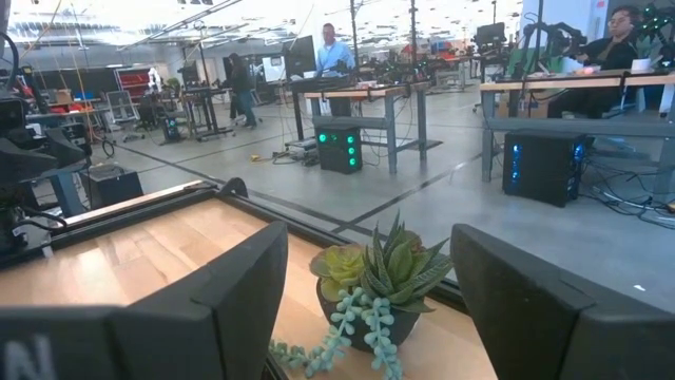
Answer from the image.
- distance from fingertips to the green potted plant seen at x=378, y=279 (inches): 7.5
